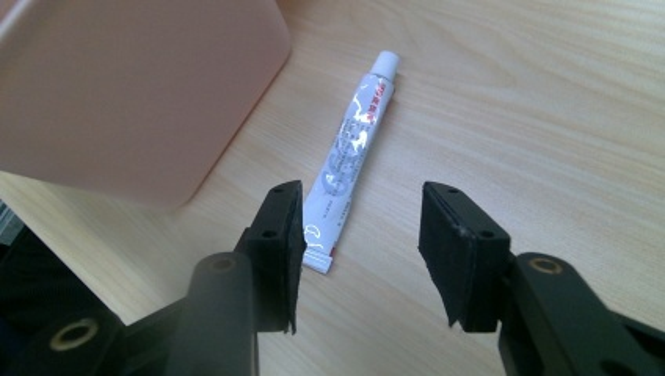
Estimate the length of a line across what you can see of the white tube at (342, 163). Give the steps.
Actual size ~ 13.0 cm
Edge pixels: (306, 265), (383, 50)
Size in pixels = sqrt((383 - 306)**2 + (265 - 50)**2) = 228 px
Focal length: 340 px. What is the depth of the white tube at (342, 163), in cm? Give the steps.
Depth = focal length * actual size / size in pixels = 340 * 13.0 / 228 = 19.4 cm
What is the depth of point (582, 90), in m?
0.179
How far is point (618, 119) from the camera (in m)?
0.171
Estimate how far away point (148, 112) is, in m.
0.160
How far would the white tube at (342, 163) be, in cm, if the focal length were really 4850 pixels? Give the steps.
Depth = focal length * actual size / size in pixels = 4850 * 13.0 / 228 = 276.5 cm
